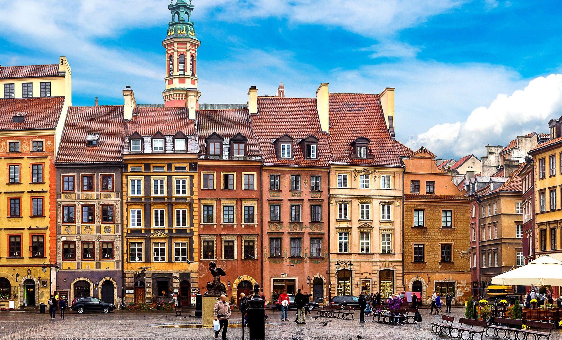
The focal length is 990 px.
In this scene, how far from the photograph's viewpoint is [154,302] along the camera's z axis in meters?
69.8

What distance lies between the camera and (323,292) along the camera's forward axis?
74.8 meters

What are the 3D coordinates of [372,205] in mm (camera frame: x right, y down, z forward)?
(6903, 2710, 76451)

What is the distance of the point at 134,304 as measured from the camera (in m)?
70.8

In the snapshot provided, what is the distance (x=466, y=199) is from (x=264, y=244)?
54.3ft

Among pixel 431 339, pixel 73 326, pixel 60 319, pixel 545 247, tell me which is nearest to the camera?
pixel 431 339

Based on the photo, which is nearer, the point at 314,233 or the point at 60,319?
the point at 60,319

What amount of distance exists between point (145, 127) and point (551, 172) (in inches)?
1155

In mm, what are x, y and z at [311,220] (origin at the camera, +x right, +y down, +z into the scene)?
(2286, 3756, 75234)

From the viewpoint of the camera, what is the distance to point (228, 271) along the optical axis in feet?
240

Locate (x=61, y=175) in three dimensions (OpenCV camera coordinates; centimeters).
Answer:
(-1618, 38, 7237)

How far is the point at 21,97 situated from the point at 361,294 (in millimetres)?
36223

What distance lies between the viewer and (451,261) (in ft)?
256

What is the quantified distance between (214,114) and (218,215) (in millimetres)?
9305

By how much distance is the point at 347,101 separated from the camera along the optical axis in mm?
80807

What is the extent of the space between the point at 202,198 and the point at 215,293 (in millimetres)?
30273

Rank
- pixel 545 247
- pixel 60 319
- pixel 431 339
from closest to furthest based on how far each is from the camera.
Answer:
pixel 431 339 < pixel 60 319 < pixel 545 247

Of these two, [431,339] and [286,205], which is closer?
[431,339]

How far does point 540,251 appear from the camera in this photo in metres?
70.5

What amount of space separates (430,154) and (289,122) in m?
11.2

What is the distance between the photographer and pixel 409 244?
77.4 m

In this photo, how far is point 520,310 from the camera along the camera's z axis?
40.6 metres

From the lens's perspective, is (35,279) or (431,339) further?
(35,279)
